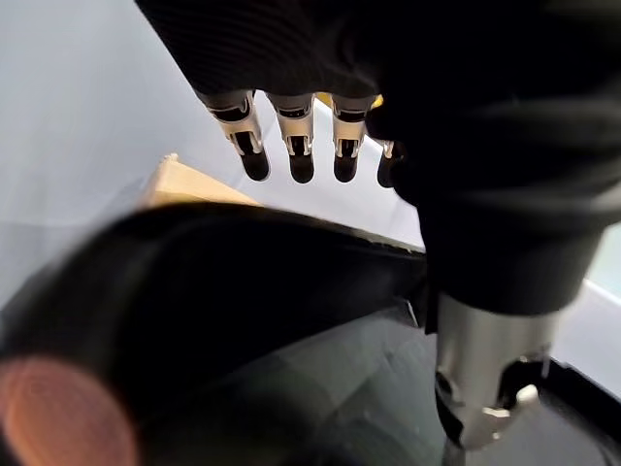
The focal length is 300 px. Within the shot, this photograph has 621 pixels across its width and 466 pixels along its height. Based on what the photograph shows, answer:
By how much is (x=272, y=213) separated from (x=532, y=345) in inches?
3.90

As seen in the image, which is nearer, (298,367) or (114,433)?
(114,433)

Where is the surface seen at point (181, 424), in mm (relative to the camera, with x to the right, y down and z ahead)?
(-52, 67, 118)

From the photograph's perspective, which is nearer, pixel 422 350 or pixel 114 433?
pixel 114 433

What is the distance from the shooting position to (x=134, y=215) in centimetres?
13.7

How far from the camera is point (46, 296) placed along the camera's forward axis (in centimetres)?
14.4

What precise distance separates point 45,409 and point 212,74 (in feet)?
0.397

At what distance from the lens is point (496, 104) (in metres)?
0.048

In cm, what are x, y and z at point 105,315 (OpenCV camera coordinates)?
(-8.0, 2.4, 11.5)

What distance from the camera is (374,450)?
0.421ft

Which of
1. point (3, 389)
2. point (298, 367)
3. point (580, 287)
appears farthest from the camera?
point (298, 367)

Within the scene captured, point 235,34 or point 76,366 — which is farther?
point 76,366

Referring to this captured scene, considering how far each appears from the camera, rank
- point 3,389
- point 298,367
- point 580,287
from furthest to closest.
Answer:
point 298,367 → point 3,389 → point 580,287

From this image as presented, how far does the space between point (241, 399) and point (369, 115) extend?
0.403 feet

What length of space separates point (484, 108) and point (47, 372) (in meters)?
0.151

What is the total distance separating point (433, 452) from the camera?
0.135 meters

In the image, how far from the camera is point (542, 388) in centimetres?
19.2

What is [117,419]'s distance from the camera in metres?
0.110

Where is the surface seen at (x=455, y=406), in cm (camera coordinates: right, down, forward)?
(3.8, 4.3, 8.4)

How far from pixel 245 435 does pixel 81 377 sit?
2.51 inches

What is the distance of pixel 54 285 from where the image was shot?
14.6cm

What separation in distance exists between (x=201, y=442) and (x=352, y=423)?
0.064 m

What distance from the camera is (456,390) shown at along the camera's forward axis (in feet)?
0.268
